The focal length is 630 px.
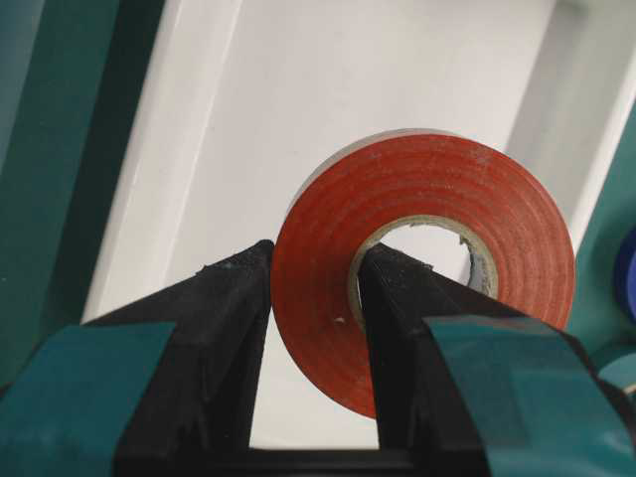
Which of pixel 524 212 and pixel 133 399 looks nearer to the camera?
pixel 133 399

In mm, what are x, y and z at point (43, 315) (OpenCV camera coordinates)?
(-160, 46, 368)

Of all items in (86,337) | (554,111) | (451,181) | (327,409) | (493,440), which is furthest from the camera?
(327,409)

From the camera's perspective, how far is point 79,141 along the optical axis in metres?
0.35

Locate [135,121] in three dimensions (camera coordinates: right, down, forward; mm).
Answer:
(-92, -59, 321)

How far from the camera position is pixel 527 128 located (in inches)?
13.56

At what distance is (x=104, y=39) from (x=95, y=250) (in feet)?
0.39

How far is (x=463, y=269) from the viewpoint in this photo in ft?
1.16

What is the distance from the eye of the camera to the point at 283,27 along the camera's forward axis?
340 millimetres

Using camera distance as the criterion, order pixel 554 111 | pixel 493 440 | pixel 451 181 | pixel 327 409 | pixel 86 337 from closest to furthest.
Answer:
pixel 493 440 < pixel 86 337 < pixel 451 181 < pixel 554 111 < pixel 327 409

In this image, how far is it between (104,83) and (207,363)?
0.30m

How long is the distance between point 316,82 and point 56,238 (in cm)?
17.3

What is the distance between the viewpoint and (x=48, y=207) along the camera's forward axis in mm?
359

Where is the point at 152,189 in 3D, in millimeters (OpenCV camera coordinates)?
(-87, -25, 336)

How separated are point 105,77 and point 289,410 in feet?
0.71

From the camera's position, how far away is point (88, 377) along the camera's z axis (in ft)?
0.28

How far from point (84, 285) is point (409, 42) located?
0.23 m

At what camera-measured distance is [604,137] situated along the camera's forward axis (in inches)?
11.96

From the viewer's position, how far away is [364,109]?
1.130 ft

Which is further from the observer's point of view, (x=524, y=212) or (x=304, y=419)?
(x=304, y=419)

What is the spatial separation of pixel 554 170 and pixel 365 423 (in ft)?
0.58

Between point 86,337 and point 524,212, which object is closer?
point 86,337

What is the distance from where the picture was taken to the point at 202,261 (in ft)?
1.18
